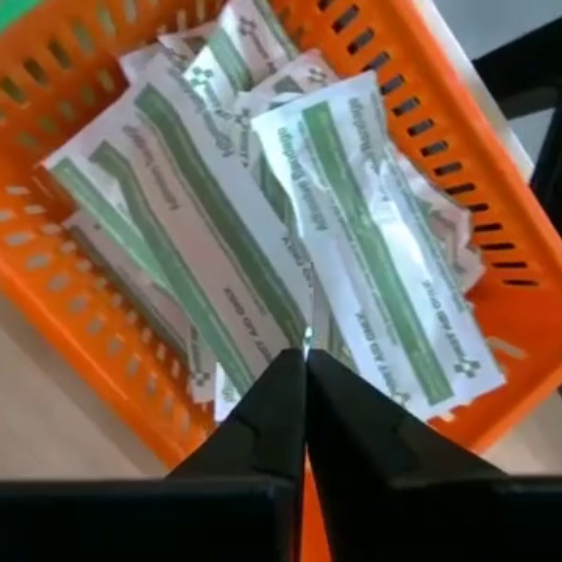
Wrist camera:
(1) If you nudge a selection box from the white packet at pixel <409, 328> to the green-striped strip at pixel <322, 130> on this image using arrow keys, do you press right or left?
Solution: left
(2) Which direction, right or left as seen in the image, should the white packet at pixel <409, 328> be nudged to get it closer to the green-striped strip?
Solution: left
